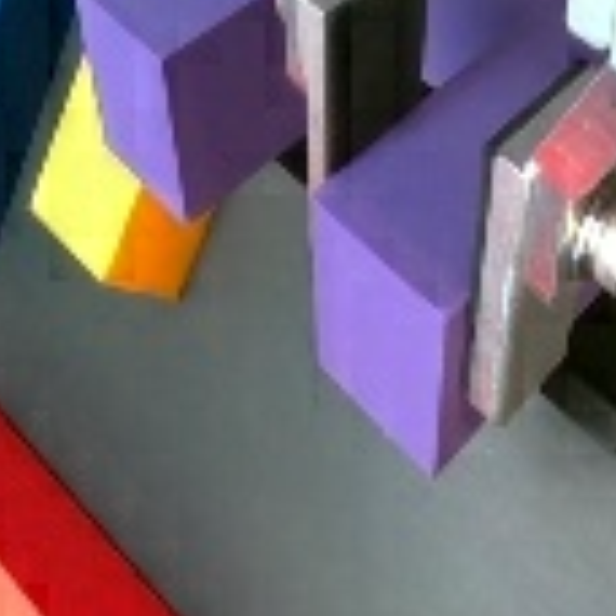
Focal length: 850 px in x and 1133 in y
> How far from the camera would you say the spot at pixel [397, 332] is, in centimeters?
14 centimeters
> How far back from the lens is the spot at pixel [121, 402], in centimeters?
31 centimeters
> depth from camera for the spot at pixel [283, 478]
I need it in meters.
0.27 meters
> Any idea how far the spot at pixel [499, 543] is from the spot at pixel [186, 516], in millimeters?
111 millimeters
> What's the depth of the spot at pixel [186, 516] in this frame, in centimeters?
29 centimeters
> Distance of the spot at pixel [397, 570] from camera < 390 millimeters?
yes
